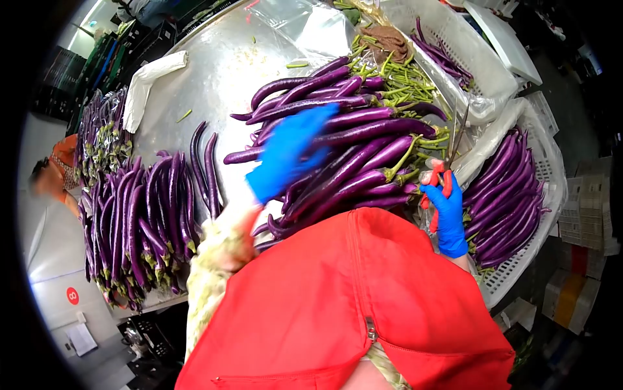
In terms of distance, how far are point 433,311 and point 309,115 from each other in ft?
0.98

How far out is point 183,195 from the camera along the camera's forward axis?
1.659 ft

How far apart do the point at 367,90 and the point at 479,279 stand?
0.48 metres

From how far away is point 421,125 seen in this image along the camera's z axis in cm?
33.8

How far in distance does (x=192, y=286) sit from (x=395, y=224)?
35.8 centimetres

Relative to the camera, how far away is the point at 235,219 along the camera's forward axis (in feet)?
0.92

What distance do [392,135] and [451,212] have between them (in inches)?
7.26

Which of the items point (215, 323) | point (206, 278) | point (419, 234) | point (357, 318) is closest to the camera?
point (357, 318)

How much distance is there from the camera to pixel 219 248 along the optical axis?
10.54 inches

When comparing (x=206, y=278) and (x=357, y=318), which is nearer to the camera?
(x=357, y=318)

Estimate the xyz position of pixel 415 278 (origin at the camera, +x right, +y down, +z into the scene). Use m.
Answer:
(0.107, 0.095, 0.191)

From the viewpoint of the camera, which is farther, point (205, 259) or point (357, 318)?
point (205, 259)

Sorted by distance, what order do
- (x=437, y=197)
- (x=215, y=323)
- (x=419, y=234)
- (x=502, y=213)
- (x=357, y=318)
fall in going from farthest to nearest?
(x=502, y=213), (x=419, y=234), (x=437, y=197), (x=215, y=323), (x=357, y=318)

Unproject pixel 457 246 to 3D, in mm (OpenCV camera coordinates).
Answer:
(230, 87, 271)

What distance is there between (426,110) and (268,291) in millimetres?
552

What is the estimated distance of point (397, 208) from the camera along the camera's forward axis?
69.3cm

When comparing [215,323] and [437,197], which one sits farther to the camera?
[437,197]

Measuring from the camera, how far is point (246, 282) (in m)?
0.25

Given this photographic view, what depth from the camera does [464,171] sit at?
36.5cm

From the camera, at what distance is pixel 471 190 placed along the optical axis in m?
0.44

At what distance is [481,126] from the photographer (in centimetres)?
46.4

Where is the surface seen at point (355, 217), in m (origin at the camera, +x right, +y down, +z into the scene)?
(0.049, 0.033, 0.282)

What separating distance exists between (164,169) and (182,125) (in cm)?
17.7
